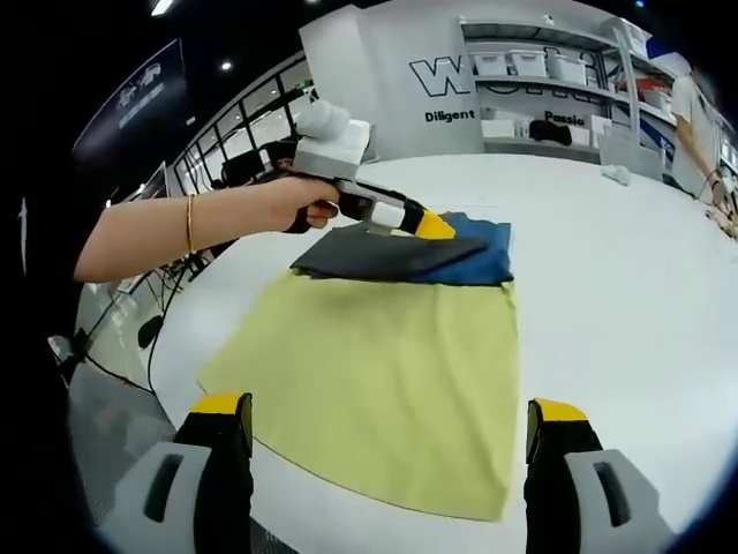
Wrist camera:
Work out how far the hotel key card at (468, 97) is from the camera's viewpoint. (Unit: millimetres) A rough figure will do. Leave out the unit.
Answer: Hotel key card not visible
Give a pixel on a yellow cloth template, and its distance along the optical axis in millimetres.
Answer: (381, 369), 215 mm
